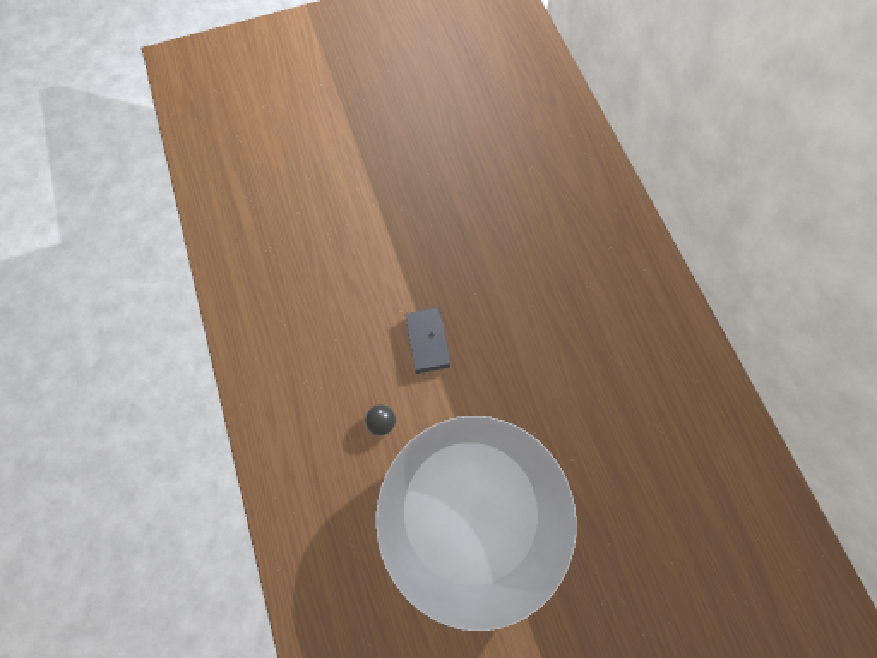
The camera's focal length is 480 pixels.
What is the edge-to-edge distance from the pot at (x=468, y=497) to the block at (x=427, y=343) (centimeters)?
8.8

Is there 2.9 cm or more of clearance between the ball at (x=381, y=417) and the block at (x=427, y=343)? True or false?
true

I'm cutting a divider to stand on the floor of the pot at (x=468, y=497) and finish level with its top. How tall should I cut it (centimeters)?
9.1

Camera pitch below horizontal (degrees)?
73

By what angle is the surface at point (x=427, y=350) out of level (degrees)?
0

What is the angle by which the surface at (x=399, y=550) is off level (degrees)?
71

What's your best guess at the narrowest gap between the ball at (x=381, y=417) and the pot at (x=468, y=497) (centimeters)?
4.4

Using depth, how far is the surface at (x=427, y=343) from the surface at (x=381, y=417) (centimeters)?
11.7

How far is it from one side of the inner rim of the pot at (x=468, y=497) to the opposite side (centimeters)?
21.5

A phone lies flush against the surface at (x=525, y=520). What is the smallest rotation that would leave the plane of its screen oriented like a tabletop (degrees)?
0

